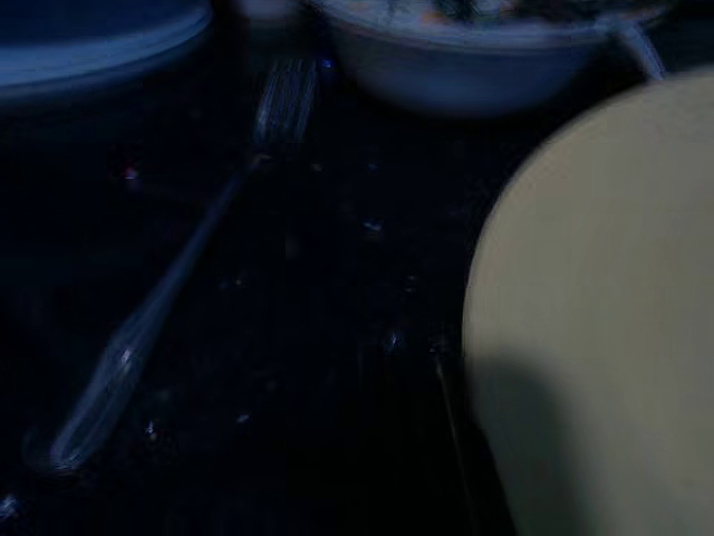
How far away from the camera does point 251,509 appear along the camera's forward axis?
0.103 meters

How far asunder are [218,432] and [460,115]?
181mm

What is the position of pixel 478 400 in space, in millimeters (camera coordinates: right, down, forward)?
(24, 27, 92)

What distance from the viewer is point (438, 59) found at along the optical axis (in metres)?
0.197

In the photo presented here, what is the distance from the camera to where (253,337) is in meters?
0.135

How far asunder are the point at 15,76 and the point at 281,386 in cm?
23.6

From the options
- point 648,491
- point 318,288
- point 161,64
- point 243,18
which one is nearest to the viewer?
point 648,491

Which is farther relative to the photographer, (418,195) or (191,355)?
(418,195)

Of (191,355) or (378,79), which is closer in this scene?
(191,355)

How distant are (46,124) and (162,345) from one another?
0.536 ft

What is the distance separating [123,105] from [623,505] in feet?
0.879

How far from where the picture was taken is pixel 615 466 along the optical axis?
8.9cm

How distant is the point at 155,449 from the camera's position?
0.367 feet

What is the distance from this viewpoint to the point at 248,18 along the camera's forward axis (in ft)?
1.096

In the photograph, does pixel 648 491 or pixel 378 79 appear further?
pixel 378 79

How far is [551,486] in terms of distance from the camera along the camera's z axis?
7.9cm

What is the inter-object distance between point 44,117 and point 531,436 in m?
0.262

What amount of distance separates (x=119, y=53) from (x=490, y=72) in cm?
21.4

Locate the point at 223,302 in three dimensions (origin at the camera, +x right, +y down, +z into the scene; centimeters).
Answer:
(-4.4, 1.1, 14.4)

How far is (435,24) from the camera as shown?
0.187 meters

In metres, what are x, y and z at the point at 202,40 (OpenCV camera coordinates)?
(-0.106, -0.153, 0.301)

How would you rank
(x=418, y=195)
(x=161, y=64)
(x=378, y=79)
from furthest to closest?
(x=161, y=64), (x=378, y=79), (x=418, y=195)

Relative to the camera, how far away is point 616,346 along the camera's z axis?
4.28 inches
